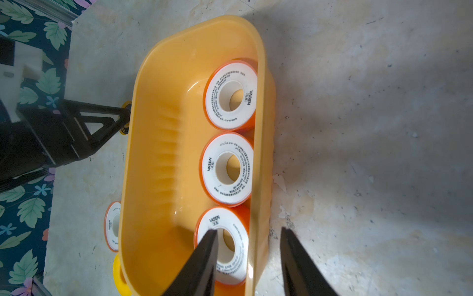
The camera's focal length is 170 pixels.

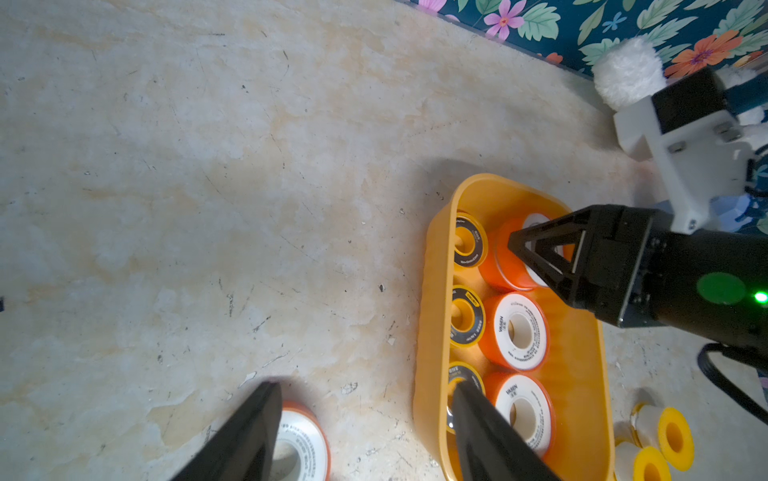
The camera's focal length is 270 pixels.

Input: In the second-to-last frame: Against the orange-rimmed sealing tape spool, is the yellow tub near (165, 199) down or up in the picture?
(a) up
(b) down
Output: b
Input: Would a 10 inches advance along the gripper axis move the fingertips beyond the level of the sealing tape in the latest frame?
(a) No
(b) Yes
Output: b
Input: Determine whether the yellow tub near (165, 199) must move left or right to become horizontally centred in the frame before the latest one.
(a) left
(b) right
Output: b
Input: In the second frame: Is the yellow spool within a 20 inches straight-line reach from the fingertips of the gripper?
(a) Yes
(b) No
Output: a
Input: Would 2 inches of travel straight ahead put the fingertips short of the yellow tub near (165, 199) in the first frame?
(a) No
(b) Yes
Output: b
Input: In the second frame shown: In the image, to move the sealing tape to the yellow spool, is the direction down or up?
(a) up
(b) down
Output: b
